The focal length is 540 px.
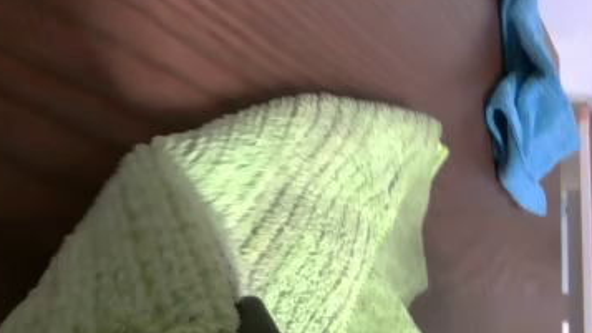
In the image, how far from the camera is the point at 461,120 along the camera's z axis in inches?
16.72

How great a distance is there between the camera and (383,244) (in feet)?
0.877

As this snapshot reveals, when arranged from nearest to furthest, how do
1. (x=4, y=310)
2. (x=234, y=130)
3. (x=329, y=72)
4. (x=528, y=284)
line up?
(x=4, y=310), (x=234, y=130), (x=329, y=72), (x=528, y=284)

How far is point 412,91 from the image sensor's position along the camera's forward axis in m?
0.337

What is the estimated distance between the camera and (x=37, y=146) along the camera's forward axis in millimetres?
121

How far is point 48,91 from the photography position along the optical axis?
0.404 ft

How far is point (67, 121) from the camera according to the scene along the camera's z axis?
0.420ft

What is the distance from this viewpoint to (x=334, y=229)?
0.712 ft

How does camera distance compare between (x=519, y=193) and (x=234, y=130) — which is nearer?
(x=234, y=130)

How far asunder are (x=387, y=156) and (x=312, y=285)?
78 millimetres

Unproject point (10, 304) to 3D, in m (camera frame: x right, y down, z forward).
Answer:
(-0.064, 0.031, 0.116)

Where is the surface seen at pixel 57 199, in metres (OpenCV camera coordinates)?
(-0.058, 0.008, 0.126)

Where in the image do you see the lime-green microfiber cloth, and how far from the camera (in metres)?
(284, 214), 0.193 metres

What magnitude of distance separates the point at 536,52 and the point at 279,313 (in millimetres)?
422

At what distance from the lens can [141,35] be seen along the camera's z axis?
0.149 metres

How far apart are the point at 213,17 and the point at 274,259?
8.5cm

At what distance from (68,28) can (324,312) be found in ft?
0.461

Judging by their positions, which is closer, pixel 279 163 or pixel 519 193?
pixel 279 163
